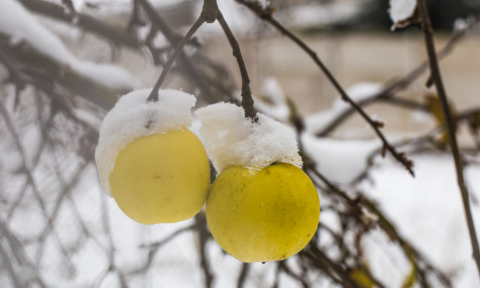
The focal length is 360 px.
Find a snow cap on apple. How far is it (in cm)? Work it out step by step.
Pixel: (245, 139)
Endpoints: (201, 125), (301, 157)
Apparent span = sqrt((301 - 201)^2 + (157 - 125)^2) = 105 px
Physical span ≈ 7.0 cm
Depth = focal length * physical span / apparent span = 360 * 7.0 / 105 = 24.0 cm
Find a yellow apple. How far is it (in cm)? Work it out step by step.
Pixel: (263, 212)
Endpoints: (207, 215), (319, 208)
Apparent span = sqrt((319 - 207)^2 + (215 - 208)^2) = 112 px
Physical span ≈ 6.6 cm
Depth = focal length * physical span / apparent span = 360 * 6.6 / 112 = 21.2 cm
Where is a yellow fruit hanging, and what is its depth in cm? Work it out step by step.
Pixel: (152, 157)
Endpoints: (138, 90), (167, 221)
Apparent span = sqrt((167 - 138)^2 + (221 - 90)^2) = 134 px
Physical span ≈ 8.3 cm
Depth = focal length * physical span / apparent span = 360 * 8.3 / 134 = 22.3 cm
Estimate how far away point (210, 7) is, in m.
0.209
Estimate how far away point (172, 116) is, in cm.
22.8
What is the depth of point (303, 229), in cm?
21.9
